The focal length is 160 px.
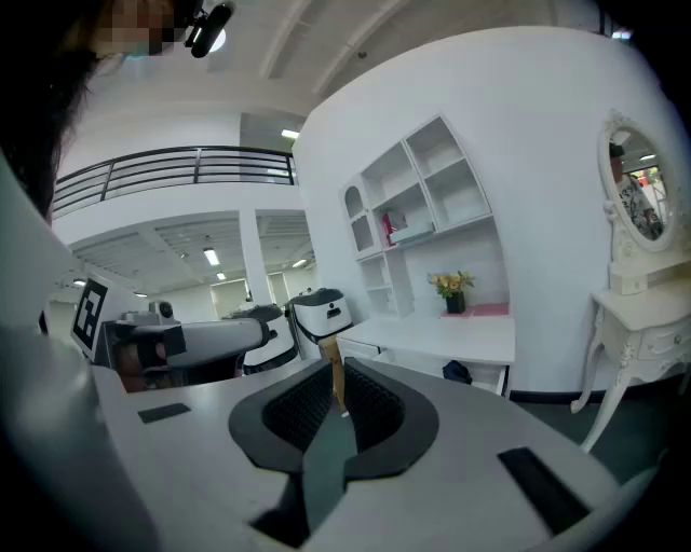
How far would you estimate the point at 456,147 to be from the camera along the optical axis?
2.471 ft

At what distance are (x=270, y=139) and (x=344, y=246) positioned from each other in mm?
3189

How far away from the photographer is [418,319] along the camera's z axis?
1.003 m

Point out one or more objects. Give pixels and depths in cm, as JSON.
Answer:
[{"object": "umbrella", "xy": [459, 372], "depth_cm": 47.0}]

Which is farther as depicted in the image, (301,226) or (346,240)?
(301,226)

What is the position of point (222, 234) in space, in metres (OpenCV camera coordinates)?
(-2.292, -0.815, 2.626)

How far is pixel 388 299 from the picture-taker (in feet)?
4.717

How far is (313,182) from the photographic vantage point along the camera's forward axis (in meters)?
2.059

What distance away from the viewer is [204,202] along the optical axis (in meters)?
1.589

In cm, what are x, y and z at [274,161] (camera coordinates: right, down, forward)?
(-121.8, -205.2, 239.0)

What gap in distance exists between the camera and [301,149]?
7.084ft

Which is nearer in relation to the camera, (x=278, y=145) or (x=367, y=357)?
(x=367, y=357)

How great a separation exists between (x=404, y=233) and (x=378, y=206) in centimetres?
33.2

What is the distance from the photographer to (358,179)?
3.736ft

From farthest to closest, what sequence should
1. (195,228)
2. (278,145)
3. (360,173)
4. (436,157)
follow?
(278,145) > (195,228) > (360,173) > (436,157)

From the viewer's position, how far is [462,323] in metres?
0.724

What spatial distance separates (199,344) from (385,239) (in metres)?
1.182

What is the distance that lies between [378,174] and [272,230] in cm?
249.8
